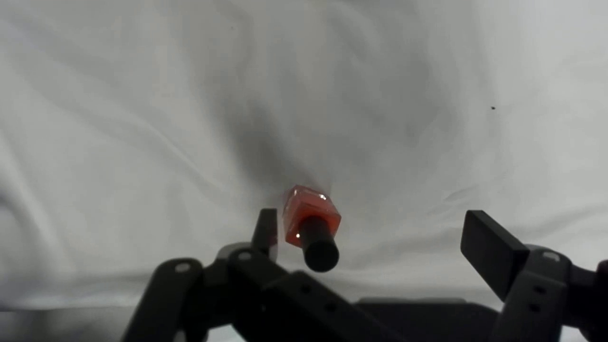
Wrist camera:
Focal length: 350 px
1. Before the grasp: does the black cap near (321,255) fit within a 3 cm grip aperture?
yes
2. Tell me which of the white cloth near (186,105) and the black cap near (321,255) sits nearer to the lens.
black cap
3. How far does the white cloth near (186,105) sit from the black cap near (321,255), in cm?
13.1
